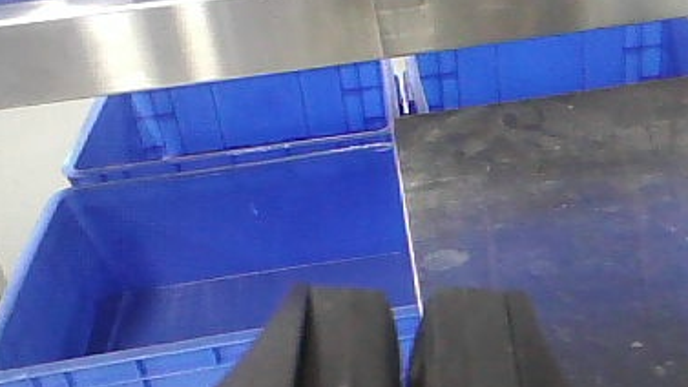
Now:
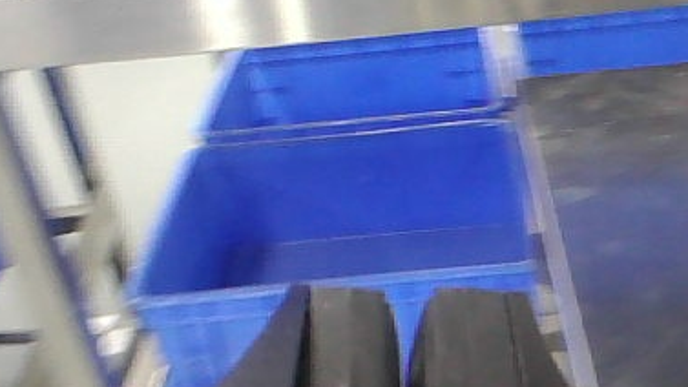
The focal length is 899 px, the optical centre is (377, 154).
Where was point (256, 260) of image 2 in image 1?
[134, 311]
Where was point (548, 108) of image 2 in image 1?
[424, 153]
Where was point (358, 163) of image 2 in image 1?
[247, 196]
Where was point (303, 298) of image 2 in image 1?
on the gripper
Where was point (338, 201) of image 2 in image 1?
[227, 237]
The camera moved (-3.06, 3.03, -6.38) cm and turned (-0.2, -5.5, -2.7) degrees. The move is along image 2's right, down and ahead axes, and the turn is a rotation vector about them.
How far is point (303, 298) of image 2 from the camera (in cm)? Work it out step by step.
Match in image 1: it moves with the camera, so can't triangulate
Depth by eye ≈ 11.3 cm
